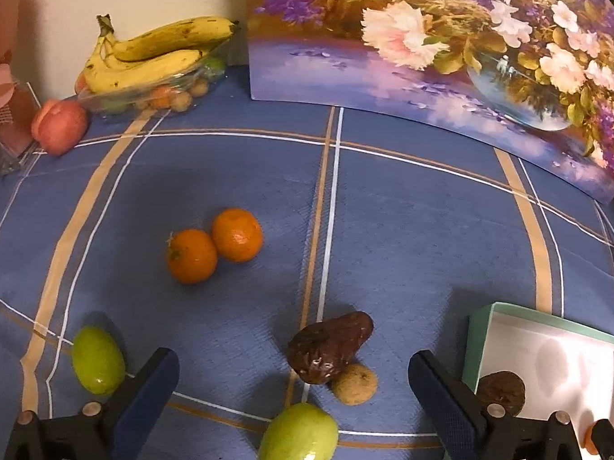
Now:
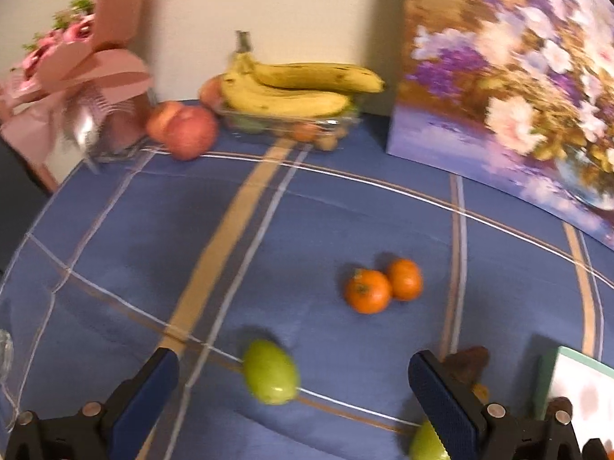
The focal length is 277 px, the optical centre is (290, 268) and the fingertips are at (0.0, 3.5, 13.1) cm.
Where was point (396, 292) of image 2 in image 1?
[221, 252]
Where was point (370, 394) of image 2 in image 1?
[207, 381]
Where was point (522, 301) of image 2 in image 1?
[432, 246]
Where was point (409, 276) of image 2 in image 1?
[235, 230]
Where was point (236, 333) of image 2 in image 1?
[80, 322]
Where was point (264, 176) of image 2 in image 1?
[117, 153]
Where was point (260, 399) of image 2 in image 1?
[87, 389]
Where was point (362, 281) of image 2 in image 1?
[175, 245]
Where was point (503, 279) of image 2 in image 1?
[398, 218]
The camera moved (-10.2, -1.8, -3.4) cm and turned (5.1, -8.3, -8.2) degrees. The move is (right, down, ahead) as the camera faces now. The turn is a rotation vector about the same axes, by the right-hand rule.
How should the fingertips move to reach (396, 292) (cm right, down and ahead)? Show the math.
In image 1: (221, 252)
Lens distortion: small
With the camera's turn undone = (221, 252) rotated by (-5.1, 8.3, 8.2) degrees = (264, 270)
Parallax in x = 264 - 396 = -132 px
Pixels from centre = 264 - 290 = -26 px
Depth = (focal length * move right - pixels from centre * move ahead) / parallax = (277 * (-10.2) - (-26) * (-3.4)) / (-132) = (-2825.4 - 88.4) / (-132) = -2913.8 / (-132) = 22.1 cm
Right of the camera ~ 8.9 cm
Down from the camera ~ 2.0 cm
Offset = (right, down, depth) - fingertips = (8.9, 2.0, 22.1) - (0.0, 3.5, 13.1) = (8.9, -1.5, 9.0) cm
Would closing now pinch that exact spot? no
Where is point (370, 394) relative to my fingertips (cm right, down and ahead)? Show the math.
In image 1: (207, 381)
Lens distortion: too large to triangulate
Depth ~ 19.2 cm
Right of the camera ~ 6.2 cm
Down from the camera ~ 9.8 cm
Offset = (right, down, depth) - fingertips = (6.2, 9.8, 19.2) - (0.0, 3.5, 13.1) = (6.2, 6.3, 6.1) cm
Would closing now pinch that exact spot? no
